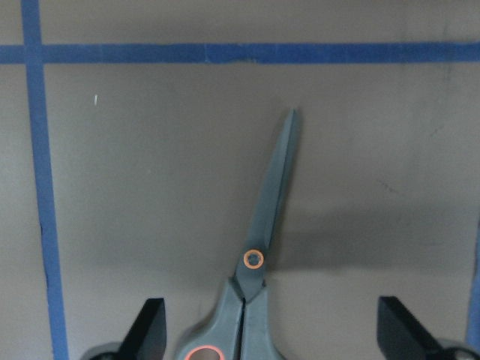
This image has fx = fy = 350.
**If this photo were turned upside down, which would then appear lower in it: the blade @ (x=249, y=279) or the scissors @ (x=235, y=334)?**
the blade

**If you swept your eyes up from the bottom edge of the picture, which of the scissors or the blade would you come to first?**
the scissors

